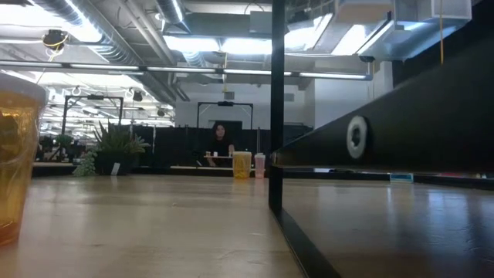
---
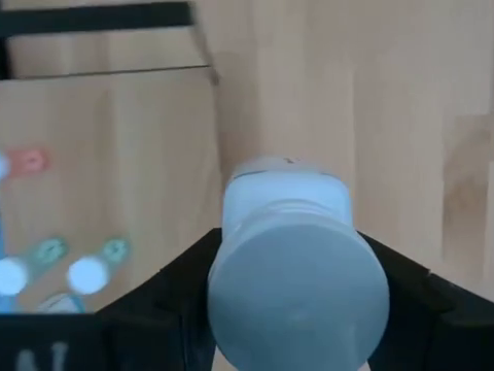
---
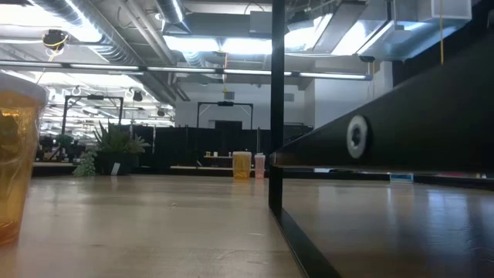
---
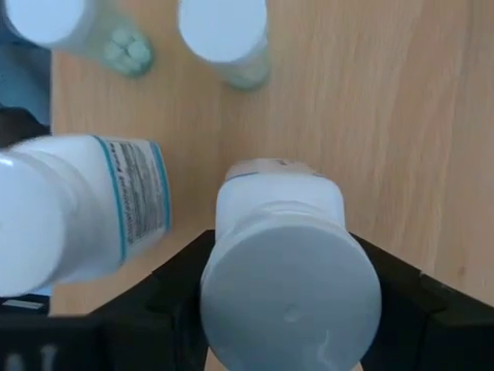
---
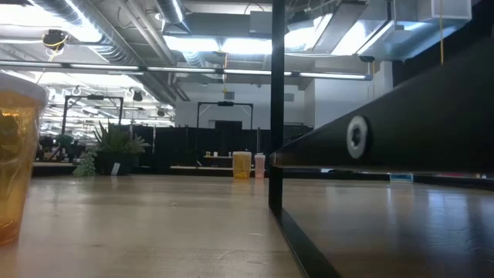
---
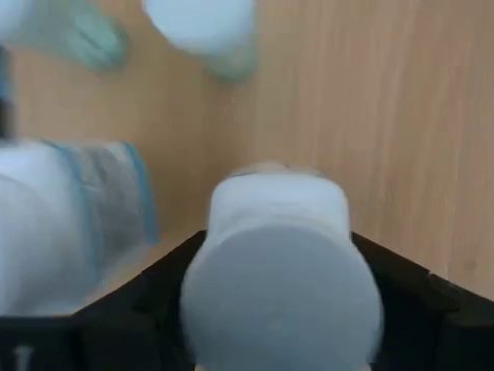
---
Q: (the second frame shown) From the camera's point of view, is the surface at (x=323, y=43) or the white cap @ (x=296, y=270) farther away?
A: the surface at (x=323, y=43)
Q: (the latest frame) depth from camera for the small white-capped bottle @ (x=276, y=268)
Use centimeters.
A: 6.8cm
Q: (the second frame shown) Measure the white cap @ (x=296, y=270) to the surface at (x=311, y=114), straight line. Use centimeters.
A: 28.3cm
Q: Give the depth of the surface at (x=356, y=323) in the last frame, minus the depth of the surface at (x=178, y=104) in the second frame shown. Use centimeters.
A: -21.2cm
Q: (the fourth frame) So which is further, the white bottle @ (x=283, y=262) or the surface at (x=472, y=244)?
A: the surface at (x=472, y=244)
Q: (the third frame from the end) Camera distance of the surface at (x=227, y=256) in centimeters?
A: 6.8cm
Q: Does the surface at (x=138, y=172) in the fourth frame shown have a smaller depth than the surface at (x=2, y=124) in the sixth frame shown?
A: yes
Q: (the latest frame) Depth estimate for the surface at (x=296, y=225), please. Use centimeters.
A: 6.8cm
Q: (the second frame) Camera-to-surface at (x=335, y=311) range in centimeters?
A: 6.7cm
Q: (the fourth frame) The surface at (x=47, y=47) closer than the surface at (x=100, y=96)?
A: yes
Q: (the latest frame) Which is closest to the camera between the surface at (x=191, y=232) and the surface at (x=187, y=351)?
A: the surface at (x=187, y=351)
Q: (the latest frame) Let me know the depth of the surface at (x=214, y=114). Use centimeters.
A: 14.2cm
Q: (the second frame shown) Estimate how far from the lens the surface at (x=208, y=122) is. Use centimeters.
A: 28.5cm
